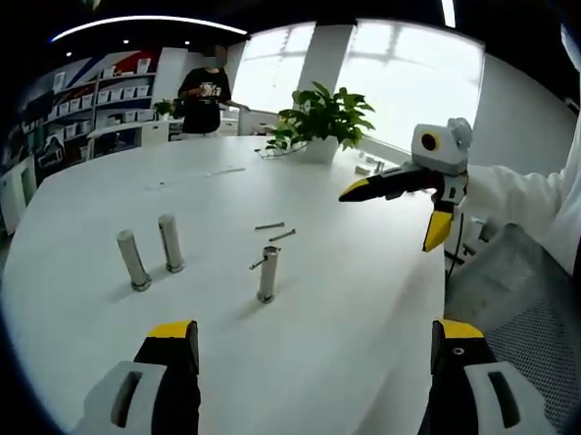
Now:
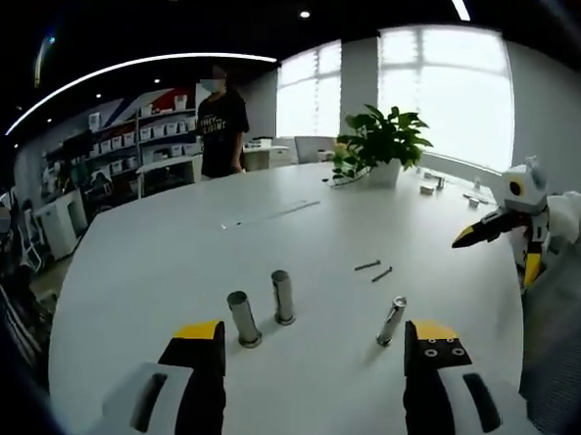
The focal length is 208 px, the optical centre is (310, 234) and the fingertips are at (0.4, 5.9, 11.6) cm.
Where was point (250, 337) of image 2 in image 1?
[138, 280]
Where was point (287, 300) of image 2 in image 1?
[174, 247]
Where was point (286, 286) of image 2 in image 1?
[171, 231]
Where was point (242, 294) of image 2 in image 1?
[128, 233]
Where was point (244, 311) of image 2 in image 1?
[130, 249]
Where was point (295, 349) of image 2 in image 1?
[178, 296]
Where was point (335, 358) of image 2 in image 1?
[211, 307]
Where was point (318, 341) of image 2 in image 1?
[200, 290]
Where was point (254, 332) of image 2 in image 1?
[142, 275]
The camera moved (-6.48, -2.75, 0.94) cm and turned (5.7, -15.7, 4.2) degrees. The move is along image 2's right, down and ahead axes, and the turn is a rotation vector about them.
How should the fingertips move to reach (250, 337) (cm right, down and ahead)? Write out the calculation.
Same point in image 1: (138, 280)
Lens distortion: significant, but it mostly cancels in the depth
Without the rotation = (138, 280) rotated by (-5.7, 15.7, -4.2) degrees = (219, 302)
Disparity in y = 302 − 337 = -35 px
Pixels from centre = 302 − 234 = 68 px
Depth = (focal length × move down − pixels from centre × move ahead) ÷ disparity = (208 × (-2.75) − 68 × 0.94) ÷ (-35) = (-572 − 63.92) ÷ (-35) = -635.92 ÷ (-35) = 18.2 cm
Right of the camera ≈ -6.0 cm
Down from the camera ≈ 10.2 cm
From the fingertips = (right, down, depth) − fingertips = (-6.0, 10.2, 18.2) − (0.4, 5.9, 11.6) = (-6.4, 4.3, 6.6) cm
Is that point where the fingertips would close? no
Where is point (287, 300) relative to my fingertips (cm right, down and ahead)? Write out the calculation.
Same point in image 1: (174, 247)
Lens distortion: too large to triangulate
Depth ≈ 20.9 cm
Right of the camera ≈ -2.4 cm
Down from the camera ≈ 6.9 cm
From the fingertips = (right, down, depth) − fingertips = (-2.4, 6.9, 20.9) − (0.4, 5.9, 11.6) = (-2.8, 1.0, 9.3) cm
Is that point where the fingertips would close? no
